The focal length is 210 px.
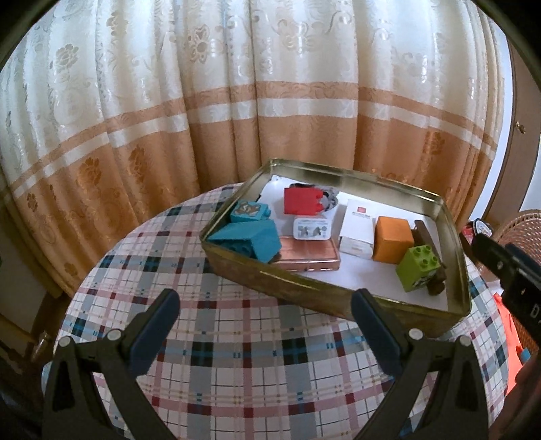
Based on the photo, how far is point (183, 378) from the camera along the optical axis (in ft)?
0.456

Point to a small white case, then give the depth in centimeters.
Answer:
[311, 229], 20.7 centimeters

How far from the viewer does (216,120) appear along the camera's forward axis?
0.339 m

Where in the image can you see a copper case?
[308, 256]

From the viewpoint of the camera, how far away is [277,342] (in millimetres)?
167

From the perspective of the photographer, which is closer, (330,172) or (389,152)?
(330,172)

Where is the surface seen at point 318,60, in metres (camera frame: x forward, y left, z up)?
(0.259, -0.094, 0.297)

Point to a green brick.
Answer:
(418, 267)

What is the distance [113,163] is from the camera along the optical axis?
1.413 ft

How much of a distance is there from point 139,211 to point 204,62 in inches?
13.77

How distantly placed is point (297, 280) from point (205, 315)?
100mm

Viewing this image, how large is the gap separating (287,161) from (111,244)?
0.561 metres

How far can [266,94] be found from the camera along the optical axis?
294 mm

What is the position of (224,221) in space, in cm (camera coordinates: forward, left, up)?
(23.9, 4.7, 1.1)

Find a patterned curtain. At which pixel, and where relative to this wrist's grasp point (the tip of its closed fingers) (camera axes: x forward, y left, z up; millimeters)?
[237, 102], offset (183, 49, 264)

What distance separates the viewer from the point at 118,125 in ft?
0.950

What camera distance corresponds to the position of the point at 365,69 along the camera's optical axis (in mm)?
283

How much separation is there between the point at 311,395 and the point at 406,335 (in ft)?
0.380

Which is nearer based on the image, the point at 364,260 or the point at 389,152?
the point at 364,260

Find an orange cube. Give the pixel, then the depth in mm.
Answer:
(392, 239), 188 mm

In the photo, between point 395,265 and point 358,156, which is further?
point 358,156

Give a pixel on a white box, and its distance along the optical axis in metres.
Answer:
[357,227], 0.222 metres

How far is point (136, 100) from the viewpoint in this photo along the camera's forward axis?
325 millimetres
